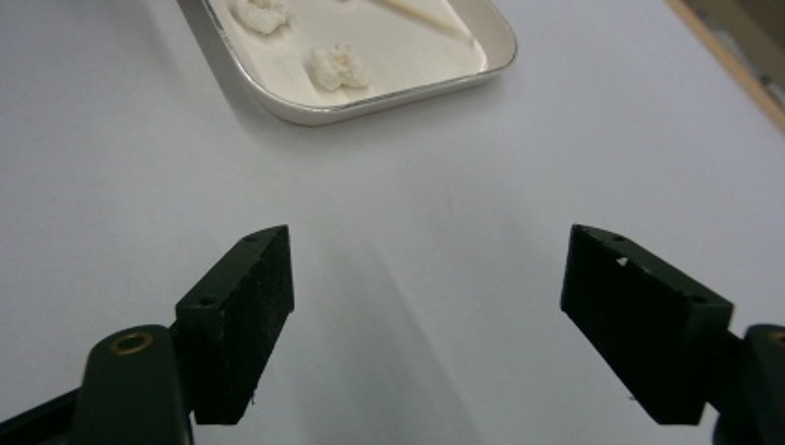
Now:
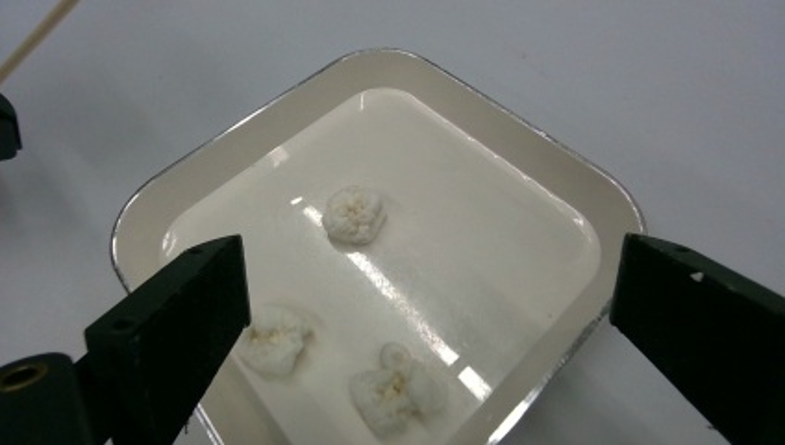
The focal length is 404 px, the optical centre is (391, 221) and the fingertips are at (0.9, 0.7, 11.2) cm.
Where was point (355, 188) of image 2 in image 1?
out of view
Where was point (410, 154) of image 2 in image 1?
out of view
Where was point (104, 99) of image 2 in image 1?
out of view
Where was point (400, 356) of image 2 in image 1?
[349, 47]
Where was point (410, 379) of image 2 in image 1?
[352, 60]
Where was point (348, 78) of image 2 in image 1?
out of view
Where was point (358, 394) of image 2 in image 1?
[319, 57]
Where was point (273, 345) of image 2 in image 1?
[264, 8]
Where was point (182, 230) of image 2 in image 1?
out of view
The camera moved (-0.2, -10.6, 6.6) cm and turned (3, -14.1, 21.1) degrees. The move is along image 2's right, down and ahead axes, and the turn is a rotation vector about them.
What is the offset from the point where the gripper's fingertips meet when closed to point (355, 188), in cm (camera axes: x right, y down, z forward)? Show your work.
Match in image 1: out of view, so can't triangulate
Estimated depth ≈ 15.9 cm
Right of the camera = (x - centre x) * depth / focal length = (355 - 391) * 15.9 / 404 = -1.4 cm
Down from the camera = (y - centre y) * depth / focal length = (188 - 221) * 15.9 / 404 = -1.3 cm
Offset = (right, down, depth) - fingertips = (-1.4, -1.3, 15.9) - (0.9, 0.7, 11.2) = (-2.3, -2.0, 4.7) cm
If I closed now, would that point be between the fingertips? no
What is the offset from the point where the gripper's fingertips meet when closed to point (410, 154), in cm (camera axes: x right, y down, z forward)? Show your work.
Match in image 1: out of view, so can't triangulate
Estimated depth ≈ 17.6 cm
Right of the camera = (x - centre x) * depth / focal length = (410 - 391) * 17.6 / 404 = 0.8 cm
Down from the camera = (y - centre y) * depth / focal length = (154 - 221) * 17.6 / 404 = -2.9 cm
Offset = (right, down, depth) - fingertips = (0.8, -2.9, 17.6) - (0.9, 0.7, 11.2) = (-0.1, -3.6, 6.4) cm
If I closed now, would that point be between the fingertips? no
